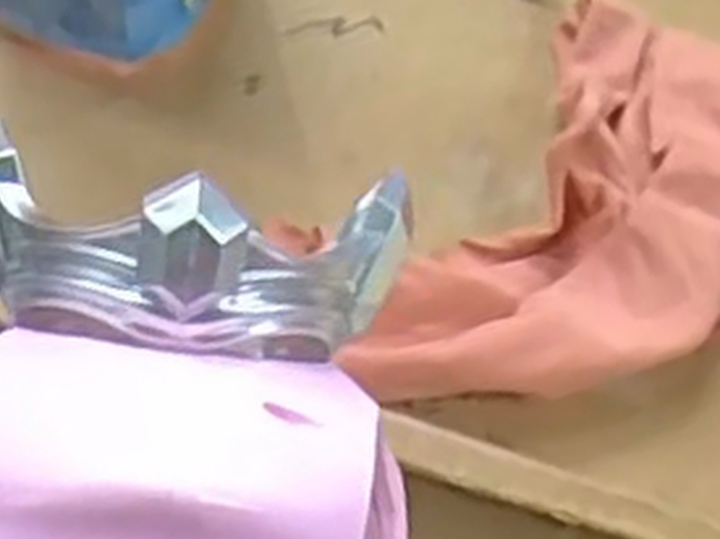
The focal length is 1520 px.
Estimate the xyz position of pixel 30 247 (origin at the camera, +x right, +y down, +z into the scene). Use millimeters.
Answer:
(-54, -4, 246)

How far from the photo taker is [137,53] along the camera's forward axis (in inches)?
18.08

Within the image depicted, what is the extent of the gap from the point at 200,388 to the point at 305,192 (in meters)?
0.24

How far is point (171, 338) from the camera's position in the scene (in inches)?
9.27

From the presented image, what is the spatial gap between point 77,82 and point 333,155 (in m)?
0.08

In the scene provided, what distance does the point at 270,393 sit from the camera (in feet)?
0.76

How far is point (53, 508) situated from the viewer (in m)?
0.21

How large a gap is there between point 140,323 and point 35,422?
0.078 feet

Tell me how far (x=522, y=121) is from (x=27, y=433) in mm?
295

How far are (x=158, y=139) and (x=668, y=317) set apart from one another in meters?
0.16

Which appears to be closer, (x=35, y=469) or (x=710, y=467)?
(x=35, y=469)

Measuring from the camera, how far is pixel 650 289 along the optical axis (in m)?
0.44

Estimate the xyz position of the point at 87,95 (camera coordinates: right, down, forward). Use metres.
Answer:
(-0.084, -0.054, 0.464)

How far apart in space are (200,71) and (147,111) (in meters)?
0.02

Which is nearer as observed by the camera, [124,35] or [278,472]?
[278,472]

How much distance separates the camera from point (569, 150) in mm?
445

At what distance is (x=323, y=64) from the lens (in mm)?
489

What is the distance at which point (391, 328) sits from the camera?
16.88 inches

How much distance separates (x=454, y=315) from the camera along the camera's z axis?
1.415ft

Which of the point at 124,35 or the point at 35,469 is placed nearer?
the point at 35,469

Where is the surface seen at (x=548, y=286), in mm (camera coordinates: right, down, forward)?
(53, 5, 437)
